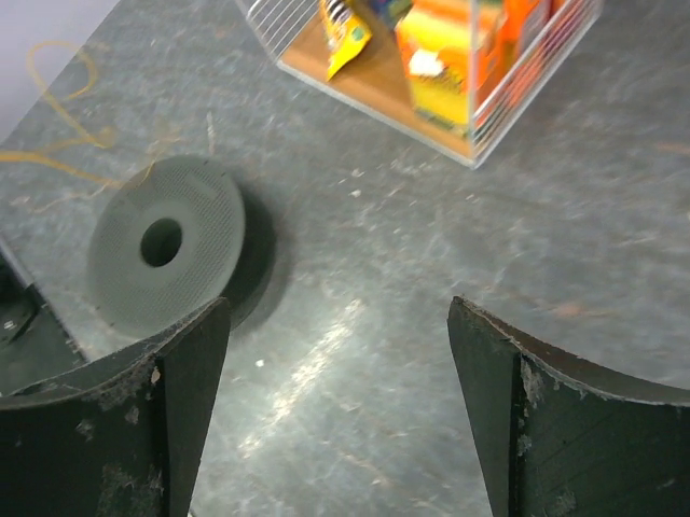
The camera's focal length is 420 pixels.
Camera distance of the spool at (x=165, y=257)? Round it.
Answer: 18 in
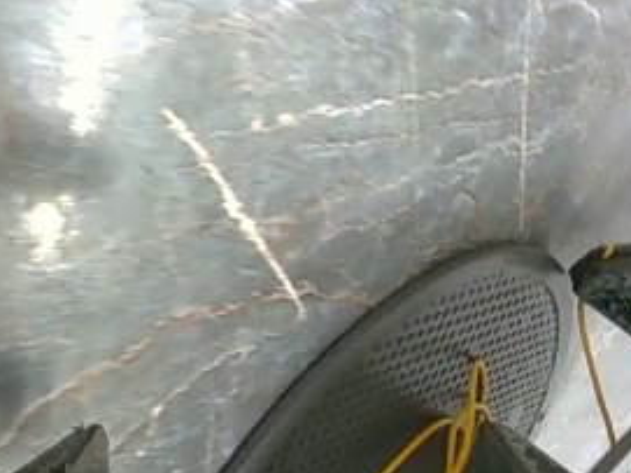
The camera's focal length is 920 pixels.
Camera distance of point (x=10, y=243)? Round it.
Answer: 5 in
